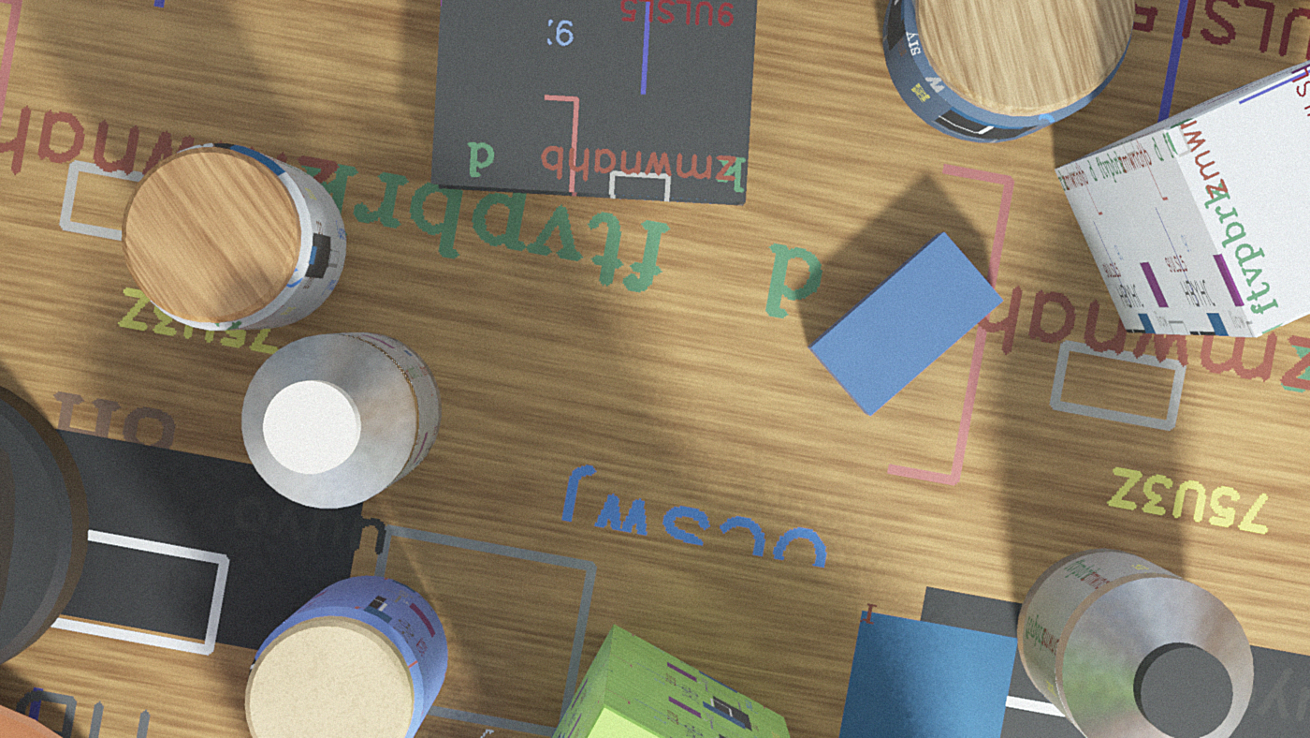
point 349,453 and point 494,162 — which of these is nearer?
point 349,453

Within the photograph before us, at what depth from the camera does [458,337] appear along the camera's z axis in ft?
3.124

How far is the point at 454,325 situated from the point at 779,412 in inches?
5.11

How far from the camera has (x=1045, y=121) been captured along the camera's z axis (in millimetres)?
864

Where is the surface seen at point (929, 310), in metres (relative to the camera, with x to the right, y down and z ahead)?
(0.103, -0.022, 0.928)

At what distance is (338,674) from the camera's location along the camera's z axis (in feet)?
2.719

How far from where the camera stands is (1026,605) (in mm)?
946

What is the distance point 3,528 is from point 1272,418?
0.475 meters

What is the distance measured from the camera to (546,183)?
0.918 metres

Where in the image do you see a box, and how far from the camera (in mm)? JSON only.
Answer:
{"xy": [1205, 213], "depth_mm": 747}

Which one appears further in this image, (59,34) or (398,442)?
(59,34)

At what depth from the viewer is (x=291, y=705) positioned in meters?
0.829

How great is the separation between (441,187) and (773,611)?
0.679 ft

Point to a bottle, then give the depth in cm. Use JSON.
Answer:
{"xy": [1134, 649], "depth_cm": 82.5}

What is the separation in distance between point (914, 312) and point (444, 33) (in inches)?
8.02

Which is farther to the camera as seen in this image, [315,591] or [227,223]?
[315,591]

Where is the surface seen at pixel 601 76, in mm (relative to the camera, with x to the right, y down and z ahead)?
(-20, -108, 917)

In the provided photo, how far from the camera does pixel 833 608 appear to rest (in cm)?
95.4

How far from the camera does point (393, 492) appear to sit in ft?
3.128
